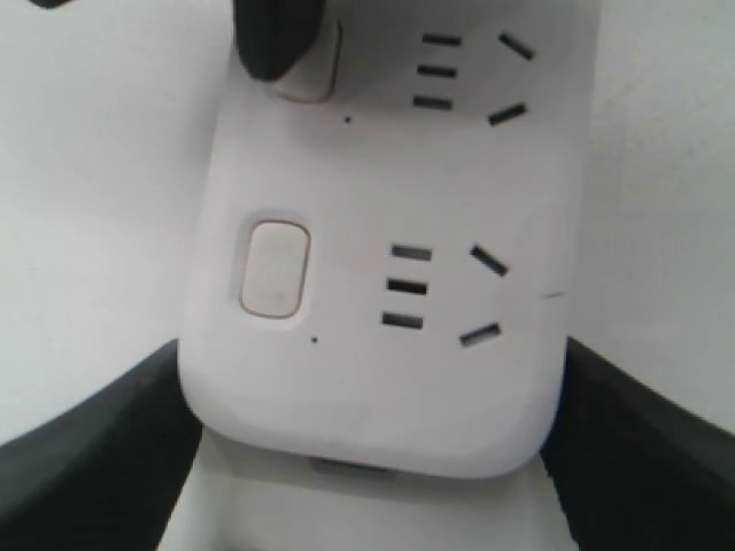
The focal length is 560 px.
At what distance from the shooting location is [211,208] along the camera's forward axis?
103 mm

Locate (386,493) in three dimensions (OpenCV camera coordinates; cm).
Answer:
(0.5, 5.3, 12.4)

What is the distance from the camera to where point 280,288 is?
0.10 meters

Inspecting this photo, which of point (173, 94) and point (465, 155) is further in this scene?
point (173, 94)

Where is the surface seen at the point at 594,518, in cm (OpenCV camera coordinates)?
(3.9, 4.6, 9.9)

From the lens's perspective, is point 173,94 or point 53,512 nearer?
point 53,512

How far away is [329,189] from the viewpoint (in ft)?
0.33

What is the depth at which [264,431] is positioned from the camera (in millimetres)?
97

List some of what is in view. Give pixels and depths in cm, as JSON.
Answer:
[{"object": "strip", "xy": [379, 389], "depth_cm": 9.6}]

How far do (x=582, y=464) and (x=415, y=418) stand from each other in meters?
0.03

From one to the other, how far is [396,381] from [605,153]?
0.08m

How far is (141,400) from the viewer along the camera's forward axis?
0.302 feet

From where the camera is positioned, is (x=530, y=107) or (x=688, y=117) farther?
(x=688, y=117)

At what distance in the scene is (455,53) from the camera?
10.6 centimetres

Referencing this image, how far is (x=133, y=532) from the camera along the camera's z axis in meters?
0.09

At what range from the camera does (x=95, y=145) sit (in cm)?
13.7

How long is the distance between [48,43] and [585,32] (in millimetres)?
124
